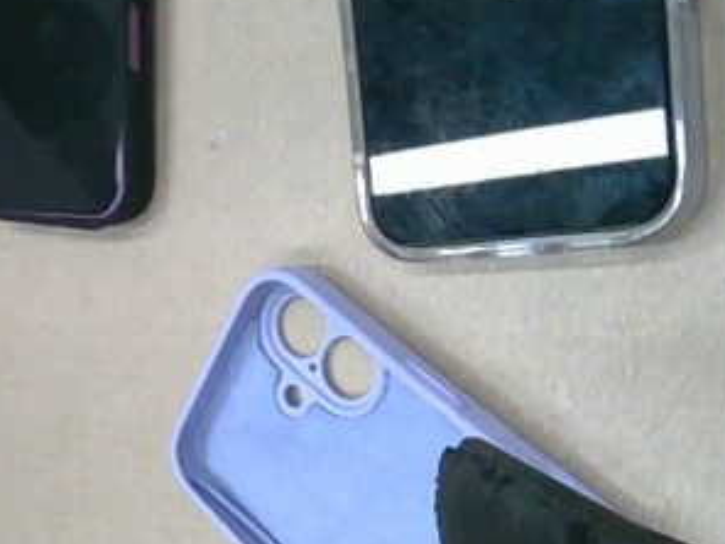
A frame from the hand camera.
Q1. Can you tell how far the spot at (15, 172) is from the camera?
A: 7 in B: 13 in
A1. B: 13 in

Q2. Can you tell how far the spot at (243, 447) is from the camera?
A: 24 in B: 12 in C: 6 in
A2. B: 12 in

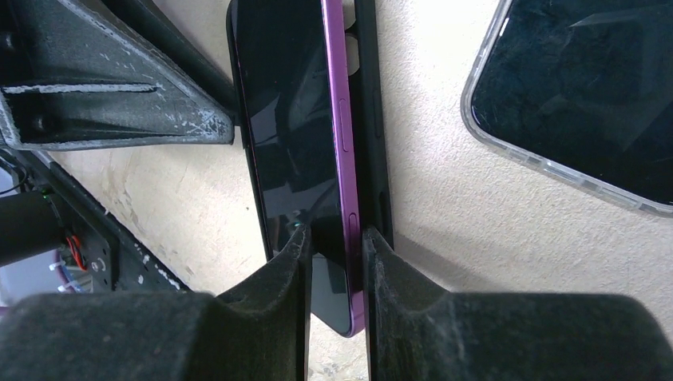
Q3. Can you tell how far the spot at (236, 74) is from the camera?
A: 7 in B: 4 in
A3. A: 7 in

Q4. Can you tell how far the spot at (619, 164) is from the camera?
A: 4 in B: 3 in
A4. A: 4 in

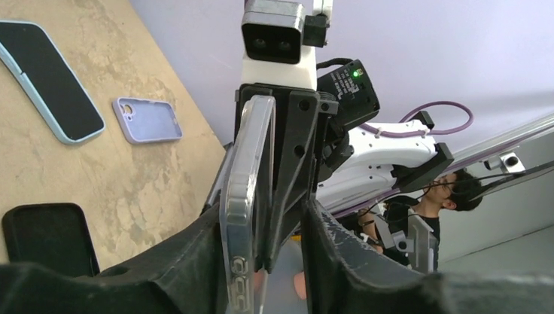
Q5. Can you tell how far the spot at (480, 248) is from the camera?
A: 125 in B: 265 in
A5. A: 125 in

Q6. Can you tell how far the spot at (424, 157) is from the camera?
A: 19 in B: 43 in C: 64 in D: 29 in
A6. A: 19 in

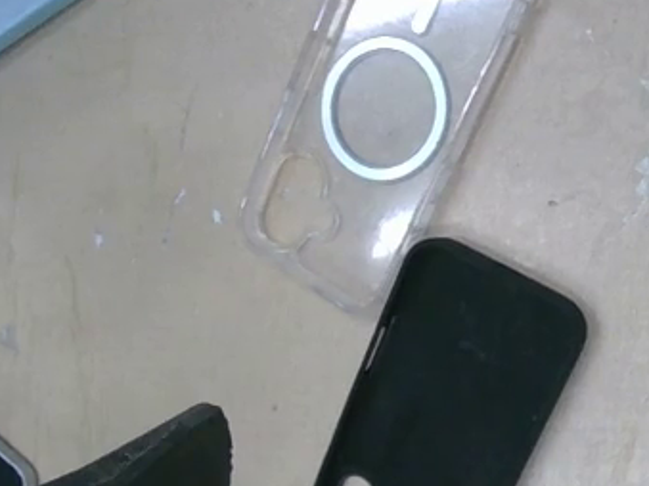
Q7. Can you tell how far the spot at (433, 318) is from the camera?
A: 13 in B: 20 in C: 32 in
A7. A: 13 in

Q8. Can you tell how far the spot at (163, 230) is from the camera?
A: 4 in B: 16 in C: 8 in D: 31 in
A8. B: 16 in

